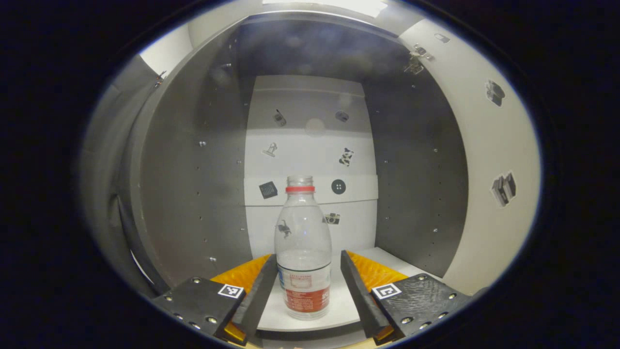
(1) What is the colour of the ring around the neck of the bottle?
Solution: The ring around the neck of the bottle is red.
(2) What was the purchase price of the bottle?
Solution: The photo cannot show its price.
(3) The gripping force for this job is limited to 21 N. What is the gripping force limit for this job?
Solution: The gripping force limit for this job is 21 N.
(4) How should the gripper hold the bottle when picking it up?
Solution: The gripper should close gently on both sides of the bottle and keep it upright to avoid crushing or tipping it.
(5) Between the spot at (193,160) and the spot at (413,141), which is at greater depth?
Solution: It would be the spot at (413,141).
